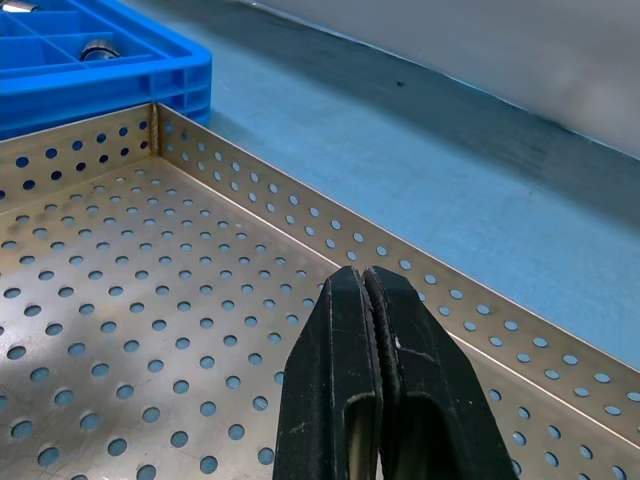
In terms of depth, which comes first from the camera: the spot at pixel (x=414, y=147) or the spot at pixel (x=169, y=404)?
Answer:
the spot at pixel (x=169, y=404)
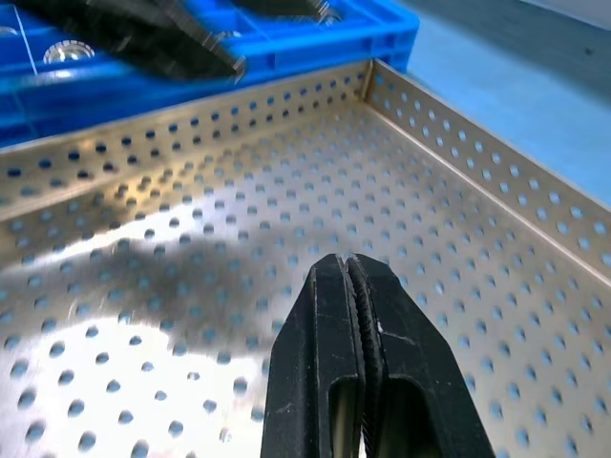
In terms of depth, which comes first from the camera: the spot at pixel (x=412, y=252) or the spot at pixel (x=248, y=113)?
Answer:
the spot at pixel (x=412, y=252)
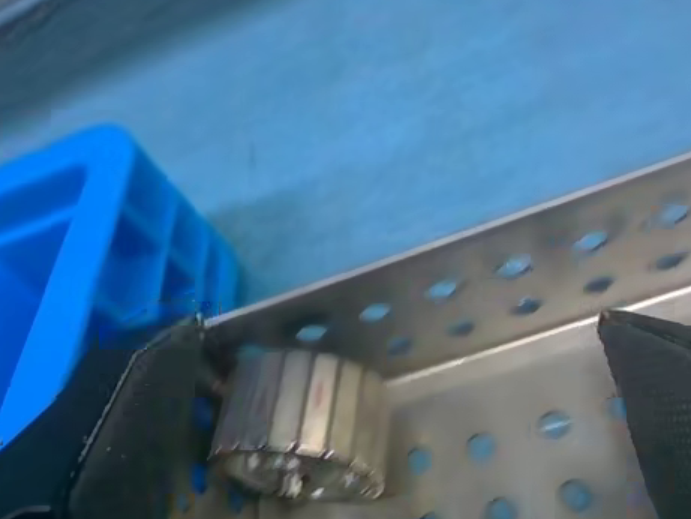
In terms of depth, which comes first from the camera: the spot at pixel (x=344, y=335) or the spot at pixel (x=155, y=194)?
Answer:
the spot at pixel (x=344, y=335)
